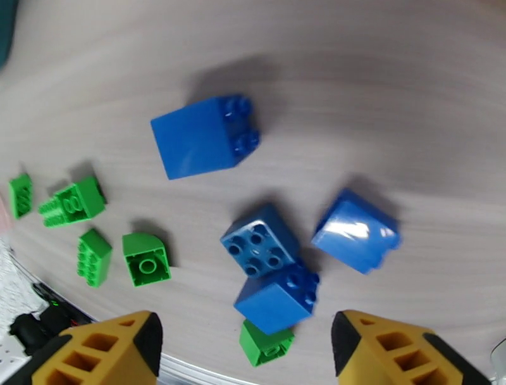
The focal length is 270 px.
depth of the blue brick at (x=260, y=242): 13.8 centimeters
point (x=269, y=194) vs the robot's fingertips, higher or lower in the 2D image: higher
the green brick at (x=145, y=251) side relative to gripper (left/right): left
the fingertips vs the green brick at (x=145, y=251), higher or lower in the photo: lower
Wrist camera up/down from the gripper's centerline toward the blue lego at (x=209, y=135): up
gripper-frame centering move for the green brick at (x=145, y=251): left 7.7 centimeters, down 3.0 centimeters
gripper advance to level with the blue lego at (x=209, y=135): 5.4 centimeters
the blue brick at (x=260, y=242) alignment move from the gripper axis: right 0.3 centimeters, up 0.0 centimeters
